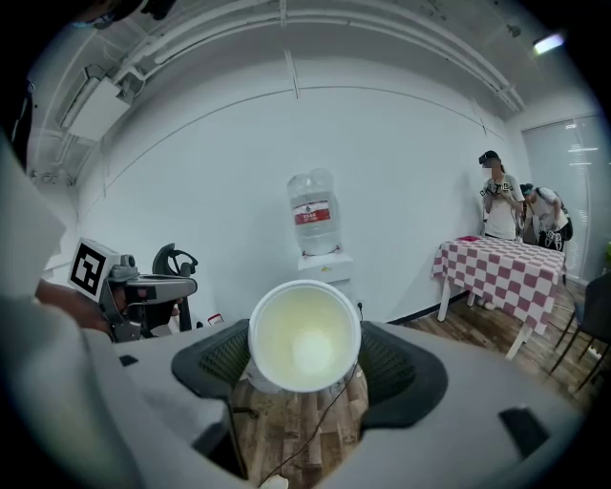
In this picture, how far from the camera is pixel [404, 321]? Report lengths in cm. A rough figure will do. 111 cm
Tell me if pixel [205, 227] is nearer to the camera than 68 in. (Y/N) Y
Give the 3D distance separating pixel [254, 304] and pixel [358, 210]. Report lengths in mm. 1005 mm
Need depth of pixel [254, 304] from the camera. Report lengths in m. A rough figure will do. 1.02 m
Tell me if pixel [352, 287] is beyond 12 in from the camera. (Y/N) Y
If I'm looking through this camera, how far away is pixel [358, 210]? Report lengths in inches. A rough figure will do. 36 in
